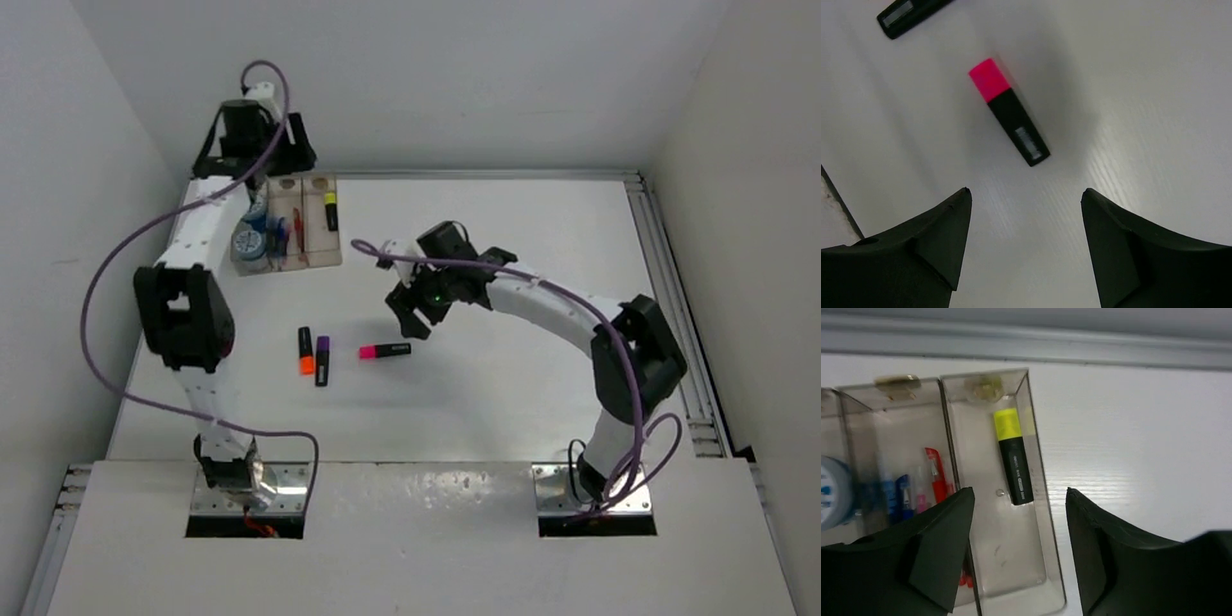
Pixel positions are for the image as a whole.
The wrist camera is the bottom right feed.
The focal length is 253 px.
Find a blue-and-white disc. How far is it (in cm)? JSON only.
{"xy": [831, 501], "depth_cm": 18.8}
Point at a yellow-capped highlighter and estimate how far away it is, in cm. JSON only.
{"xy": [1014, 457], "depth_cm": 27.1}
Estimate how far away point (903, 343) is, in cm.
27.3
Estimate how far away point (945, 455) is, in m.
0.27
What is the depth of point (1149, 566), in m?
0.05
